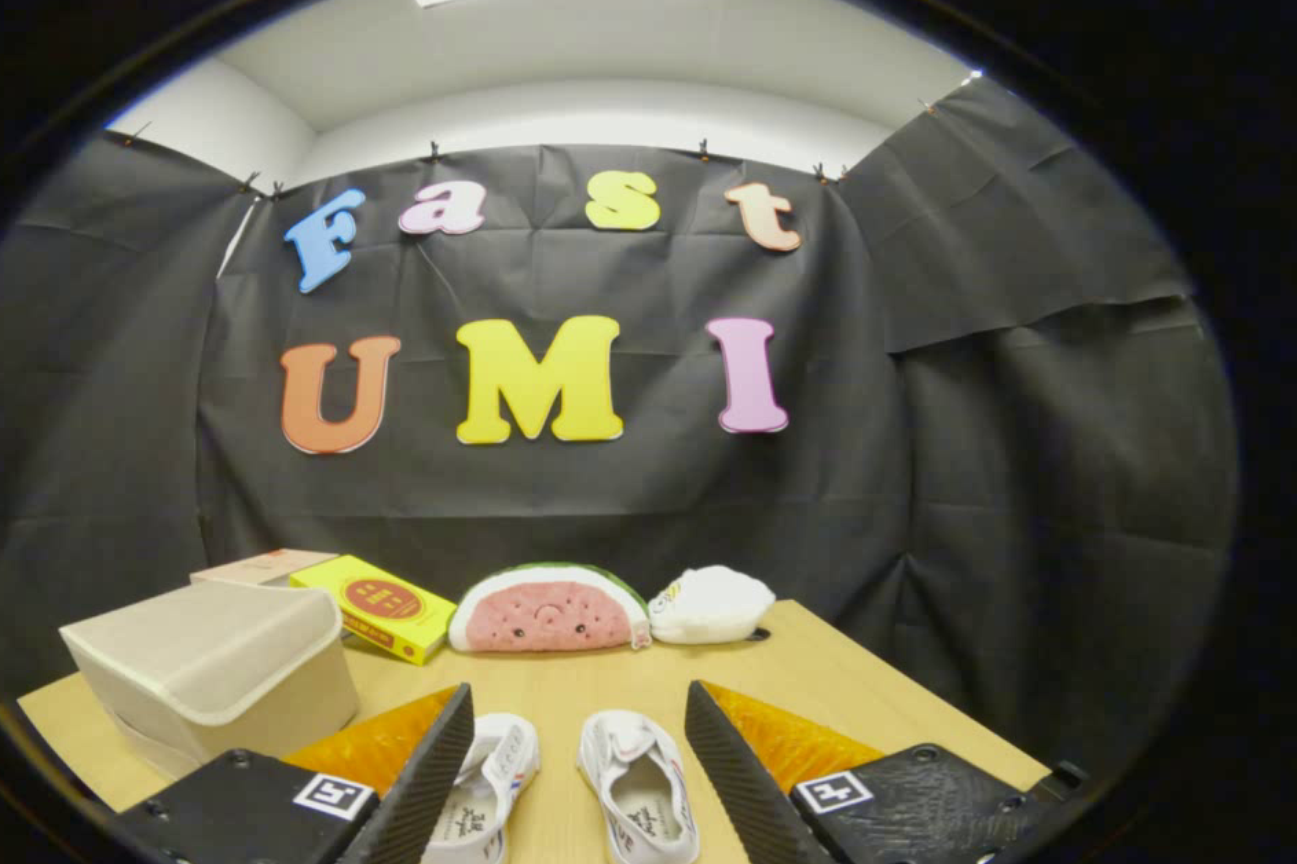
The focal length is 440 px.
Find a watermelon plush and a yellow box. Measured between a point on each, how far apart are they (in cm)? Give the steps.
Watermelon plush: at (549, 604), depth ≈ 60.8 cm
Yellow box: at (395, 615), depth ≈ 60.6 cm
Difference in the image plane ≈ 24.1 cm
Depth difference = 60.8 − 60.6 = 0.2 cm
Total distance = √(difference in the image plane² + depth difference²) = √(24.1² + 0.2²) = 24.1 cm
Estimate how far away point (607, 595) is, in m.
0.630
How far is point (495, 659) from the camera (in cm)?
59.7
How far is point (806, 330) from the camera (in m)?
0.895
